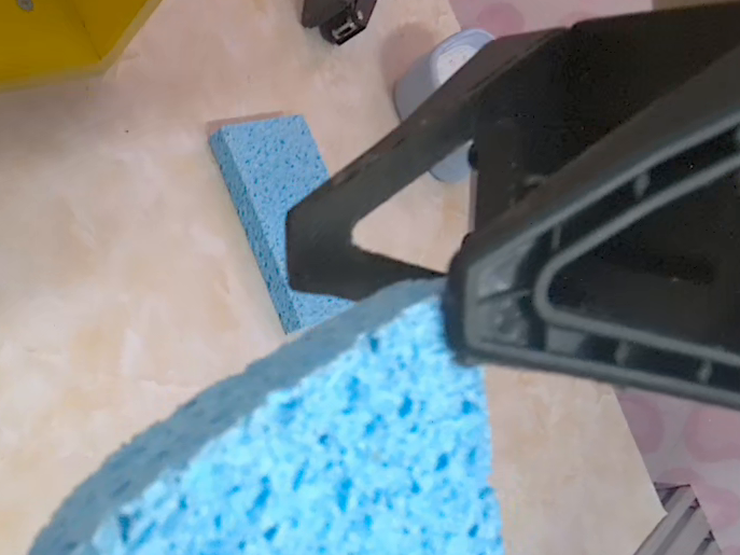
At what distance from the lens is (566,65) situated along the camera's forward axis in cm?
19.2

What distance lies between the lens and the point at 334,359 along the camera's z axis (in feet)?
0.334

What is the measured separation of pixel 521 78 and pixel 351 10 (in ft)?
1.244

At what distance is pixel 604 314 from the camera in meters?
0.135

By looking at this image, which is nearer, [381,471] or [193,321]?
[381,471]

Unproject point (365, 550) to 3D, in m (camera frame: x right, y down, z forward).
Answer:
(-0.001, 0.037, 0.107)

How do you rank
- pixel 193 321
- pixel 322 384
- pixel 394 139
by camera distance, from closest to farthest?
pixel 322 384
pixel 394 139
pixel 193 321

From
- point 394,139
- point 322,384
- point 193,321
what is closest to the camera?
point 322,384

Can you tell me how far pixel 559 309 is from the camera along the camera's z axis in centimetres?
12.8

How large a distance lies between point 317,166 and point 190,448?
403 millimetres

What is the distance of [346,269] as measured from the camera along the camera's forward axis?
16.3cm

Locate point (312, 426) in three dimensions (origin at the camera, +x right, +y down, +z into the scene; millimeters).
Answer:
(-8, 18, 97)

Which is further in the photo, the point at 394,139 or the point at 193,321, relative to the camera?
the point at 193,321

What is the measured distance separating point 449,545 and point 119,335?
0.260m

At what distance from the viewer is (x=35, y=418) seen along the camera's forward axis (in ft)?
0.966

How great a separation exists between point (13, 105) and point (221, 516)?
0.321m

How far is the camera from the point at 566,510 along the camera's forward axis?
0.590 m

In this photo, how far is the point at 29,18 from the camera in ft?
1.148

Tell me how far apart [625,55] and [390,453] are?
0.108 metres

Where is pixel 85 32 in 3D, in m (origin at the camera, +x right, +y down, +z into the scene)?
(-0.150, -0.122, 0.376)

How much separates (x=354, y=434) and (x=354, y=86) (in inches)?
19.07

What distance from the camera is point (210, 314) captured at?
1.290 feet
